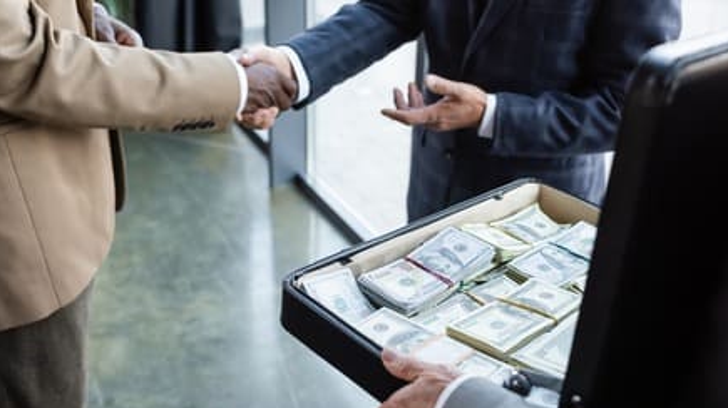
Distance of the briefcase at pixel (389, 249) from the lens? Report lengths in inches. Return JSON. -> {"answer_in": 66.8}
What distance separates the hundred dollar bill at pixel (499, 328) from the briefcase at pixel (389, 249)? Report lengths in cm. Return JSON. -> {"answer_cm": 21.7}
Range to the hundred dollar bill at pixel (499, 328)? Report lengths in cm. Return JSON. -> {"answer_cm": 155.1}
